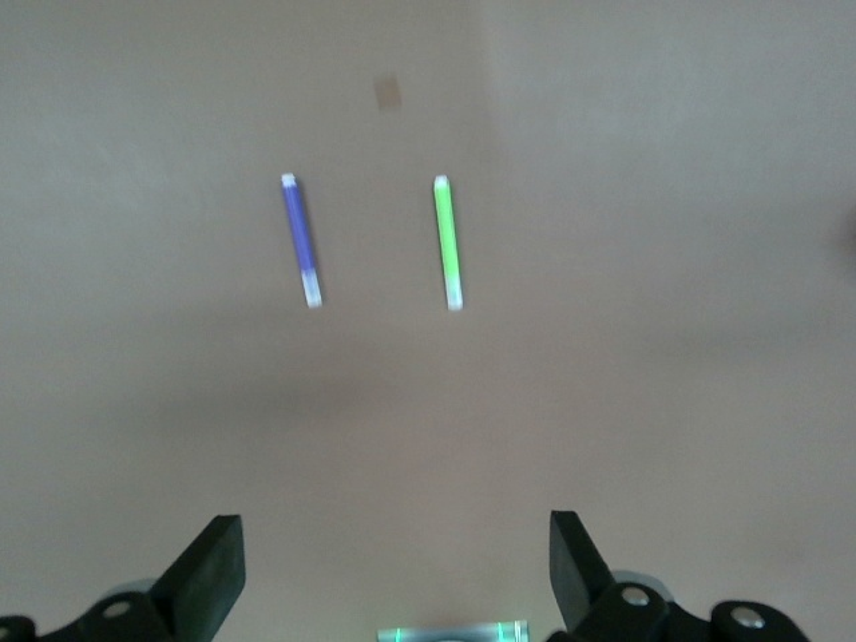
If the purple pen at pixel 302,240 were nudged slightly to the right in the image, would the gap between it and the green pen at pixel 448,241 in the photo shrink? yes
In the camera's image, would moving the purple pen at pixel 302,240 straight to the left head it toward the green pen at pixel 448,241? no
